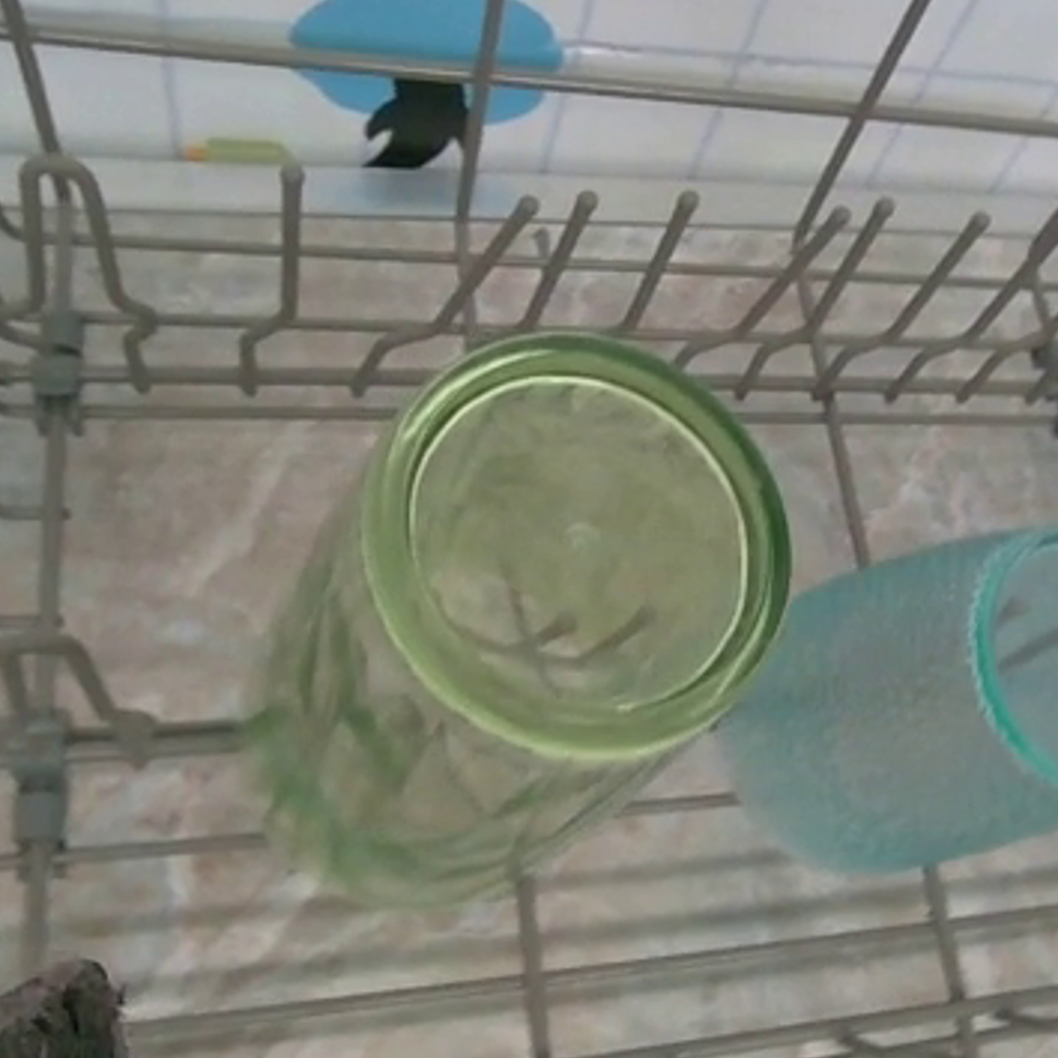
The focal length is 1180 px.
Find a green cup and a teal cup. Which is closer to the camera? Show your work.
Green cup: pixel (524, 617), depth ≈ 15.7 cm
Teal cup: pixel (972, 706), depth ≈ 21.9 cm
Compare the depths: 15.7 < 21.9
Closer: green cup
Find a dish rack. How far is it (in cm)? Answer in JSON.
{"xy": [55, 363], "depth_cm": 29.9}
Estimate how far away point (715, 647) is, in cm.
16.4
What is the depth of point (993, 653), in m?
0.22
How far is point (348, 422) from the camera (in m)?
0.36
